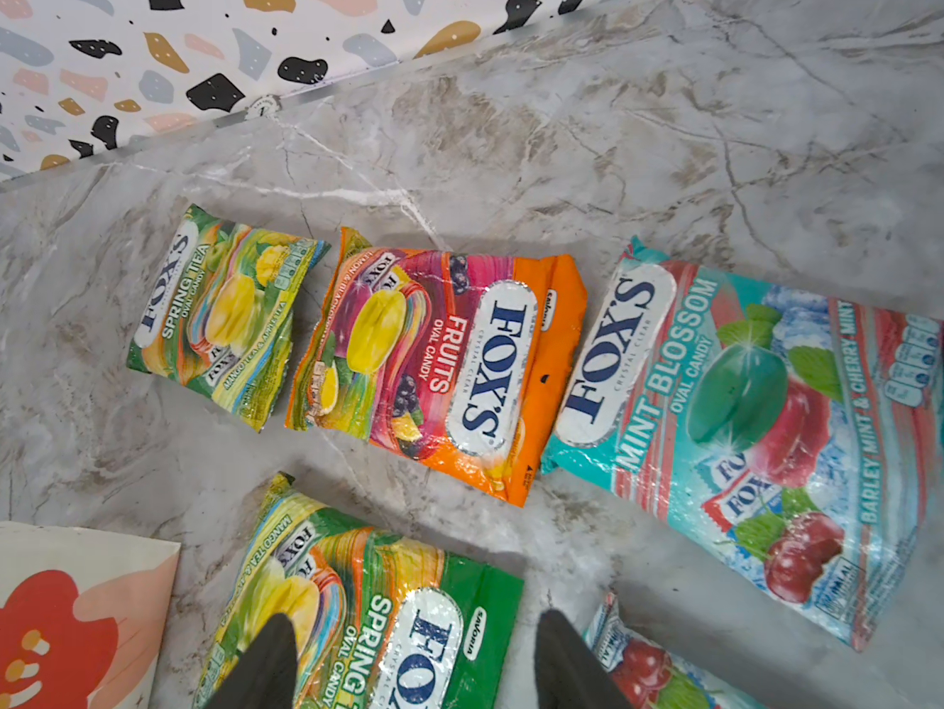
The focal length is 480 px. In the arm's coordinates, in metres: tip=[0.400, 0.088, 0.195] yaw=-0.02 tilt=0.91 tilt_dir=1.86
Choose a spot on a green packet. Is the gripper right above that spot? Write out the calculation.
Green packet: at (399, 612)
Going straight down, the gripper lands at: (533, 593)
Gap right in the image ~ -0.068 m
Gap up in the image ~ -0.007 m
Image right, in the arm's axes = (cos(yaw), sin(yaw)) = (cos(-0.02), sin(-0.02)) = (1.000, -0.020)
Image up, in the arm's axes = (-sin(yaw), cos(yaw)) = (0.020, 1.000)
Move = gap right * image right + gap up * image up = -0.068 * (1.000, -0.020) + (-0.007) * (0.020, 1.000) = (-0.068, -0.006) m
New position = tip + move = (0.400, 0.088) + (-0.068, -0.006) = (0.332, 0.082) m
Length of the move = sqrt((-0.068)**2 + (-0.006)**2) = 0.068 m
Lined up (within 0.02 m)? 0.068 >= 0.02, so no
